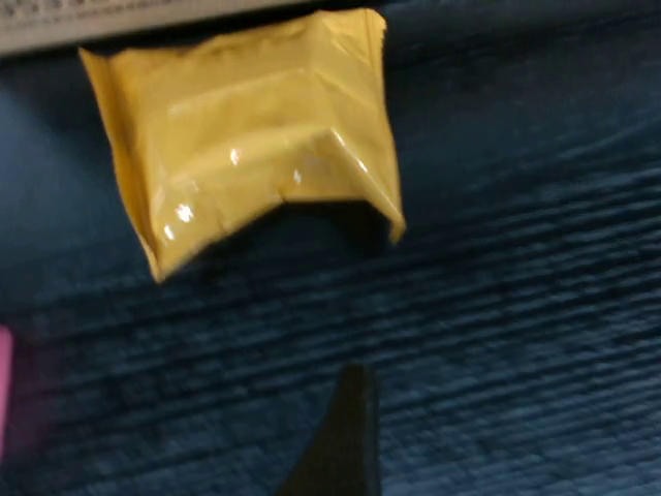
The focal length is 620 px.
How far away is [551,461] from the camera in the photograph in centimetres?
9.7

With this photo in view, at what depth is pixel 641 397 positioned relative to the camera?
0.099 m

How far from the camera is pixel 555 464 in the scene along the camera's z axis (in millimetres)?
96

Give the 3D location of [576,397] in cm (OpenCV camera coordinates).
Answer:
(3.9, 2.2, 9.8)

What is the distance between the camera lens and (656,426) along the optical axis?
0.090 meters

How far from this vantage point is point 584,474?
0.076 meters

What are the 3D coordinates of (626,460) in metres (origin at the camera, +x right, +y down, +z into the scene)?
(0.038, 0.026, 0.080)

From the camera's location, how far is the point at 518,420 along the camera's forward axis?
0.108 m

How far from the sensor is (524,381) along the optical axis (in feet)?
0.357

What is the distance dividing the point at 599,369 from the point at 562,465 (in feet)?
0.109

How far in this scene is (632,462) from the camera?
7.9cm

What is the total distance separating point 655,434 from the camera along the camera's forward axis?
0.289 feet

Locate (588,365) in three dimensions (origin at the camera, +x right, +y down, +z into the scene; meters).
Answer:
(0.045, 0.019, 0.109)
